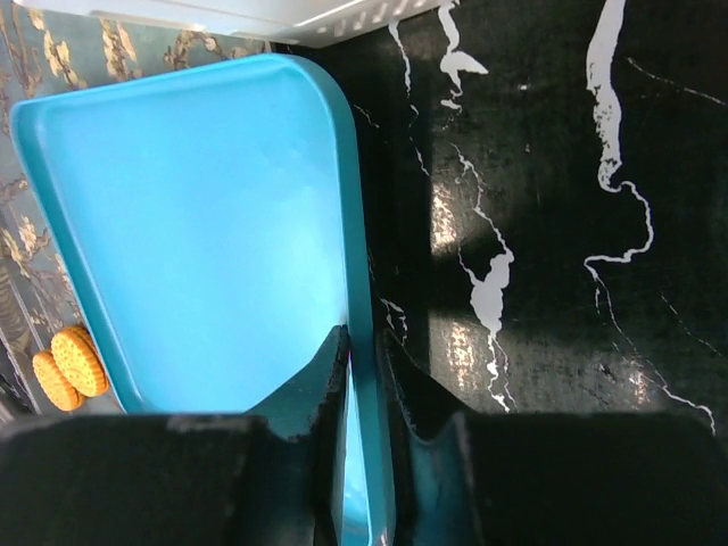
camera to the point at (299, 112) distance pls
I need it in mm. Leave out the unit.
136
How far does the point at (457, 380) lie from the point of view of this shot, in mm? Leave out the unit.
163
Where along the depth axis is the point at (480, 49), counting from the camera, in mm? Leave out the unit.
121
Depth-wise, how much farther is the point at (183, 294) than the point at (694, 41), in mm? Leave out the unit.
104
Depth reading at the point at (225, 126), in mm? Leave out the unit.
152
